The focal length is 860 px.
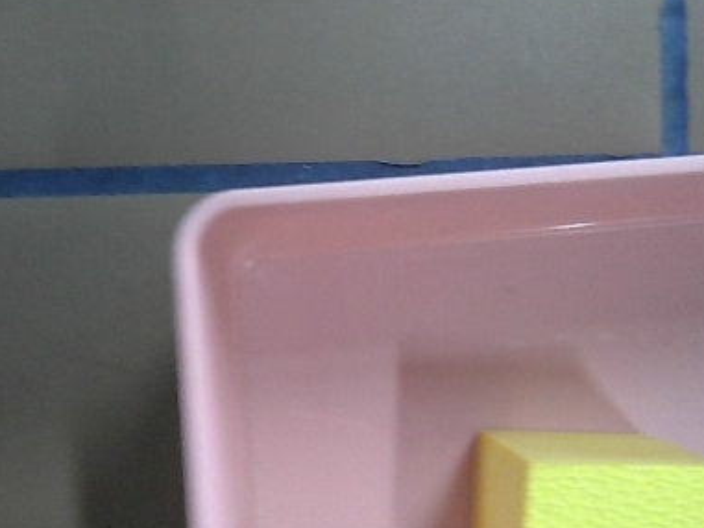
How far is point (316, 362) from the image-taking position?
0.276 meters

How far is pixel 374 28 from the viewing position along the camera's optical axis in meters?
0.299

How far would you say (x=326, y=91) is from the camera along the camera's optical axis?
29.5 centimetres

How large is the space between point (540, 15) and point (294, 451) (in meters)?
0.170

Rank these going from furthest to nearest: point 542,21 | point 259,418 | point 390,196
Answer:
point 542,21 → point 259,418 → point 390,196

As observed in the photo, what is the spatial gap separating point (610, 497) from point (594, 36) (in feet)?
0.531

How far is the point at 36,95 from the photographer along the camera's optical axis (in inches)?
11.22

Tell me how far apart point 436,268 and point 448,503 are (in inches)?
3.01

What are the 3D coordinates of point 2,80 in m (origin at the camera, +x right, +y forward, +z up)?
(-0.115, 0.284, 0.060)

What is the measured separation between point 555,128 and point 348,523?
150mm

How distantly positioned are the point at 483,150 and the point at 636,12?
73 mm

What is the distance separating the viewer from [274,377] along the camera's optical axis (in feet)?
0.903

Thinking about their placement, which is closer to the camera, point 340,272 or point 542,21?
point 340,272

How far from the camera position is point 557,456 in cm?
23.4

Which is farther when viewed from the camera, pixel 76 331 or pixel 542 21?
pixel 542 21

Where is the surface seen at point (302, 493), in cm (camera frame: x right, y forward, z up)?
(-1.6, 27.2, -7.4)

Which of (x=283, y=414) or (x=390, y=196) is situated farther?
(x=283, y=414)

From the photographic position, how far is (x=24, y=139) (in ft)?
0.930

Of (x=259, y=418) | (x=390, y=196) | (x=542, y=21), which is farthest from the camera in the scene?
(x=542, y=21)

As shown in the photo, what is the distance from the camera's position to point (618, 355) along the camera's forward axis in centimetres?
28.6

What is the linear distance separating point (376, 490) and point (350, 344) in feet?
0.157

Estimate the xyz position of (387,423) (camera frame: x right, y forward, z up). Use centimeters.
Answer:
(1.1, 27.6, -5.2)

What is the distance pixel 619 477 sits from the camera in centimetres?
22.6
